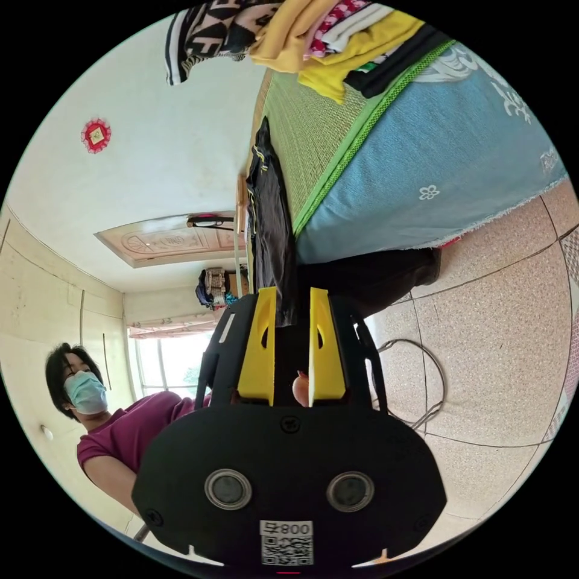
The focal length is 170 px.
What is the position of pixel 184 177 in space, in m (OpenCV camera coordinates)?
(-0.823, -0.890, 0.964)

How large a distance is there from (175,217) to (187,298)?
1965mm

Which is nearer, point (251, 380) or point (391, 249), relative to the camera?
point (251, 380)

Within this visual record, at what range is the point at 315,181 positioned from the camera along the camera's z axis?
176mm

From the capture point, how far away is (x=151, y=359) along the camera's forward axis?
103.24 inches

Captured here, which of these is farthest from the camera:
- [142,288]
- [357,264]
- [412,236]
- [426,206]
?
[142,288]

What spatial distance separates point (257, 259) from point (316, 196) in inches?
21.57

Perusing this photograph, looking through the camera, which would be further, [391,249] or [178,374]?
[178,374]

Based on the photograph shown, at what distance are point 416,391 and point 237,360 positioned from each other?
33.63 inches

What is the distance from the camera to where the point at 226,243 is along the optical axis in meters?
2.136

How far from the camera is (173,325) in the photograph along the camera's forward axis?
266.2cm

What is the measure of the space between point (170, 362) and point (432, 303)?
4.006 metres

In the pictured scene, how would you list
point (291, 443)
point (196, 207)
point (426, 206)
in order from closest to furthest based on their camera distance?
point (291, 443)
point (426, 206)
point (196, 207)

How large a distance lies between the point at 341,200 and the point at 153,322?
11.992 feet

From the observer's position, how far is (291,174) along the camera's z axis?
0.262 meters

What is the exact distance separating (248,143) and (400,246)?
1.181 m

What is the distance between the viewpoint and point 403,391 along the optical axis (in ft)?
2.013

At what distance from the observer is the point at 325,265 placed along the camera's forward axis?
1.054 feet

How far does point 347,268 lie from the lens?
31.1 centimetres

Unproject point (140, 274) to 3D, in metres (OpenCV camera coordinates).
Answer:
(-2.443, -0.304, 2.073)

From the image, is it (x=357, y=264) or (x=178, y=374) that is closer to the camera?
(x=357, y=264)

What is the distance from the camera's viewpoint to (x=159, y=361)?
2.677 m

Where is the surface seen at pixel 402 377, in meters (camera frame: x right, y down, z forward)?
(0.522, 0.395, 0.629)
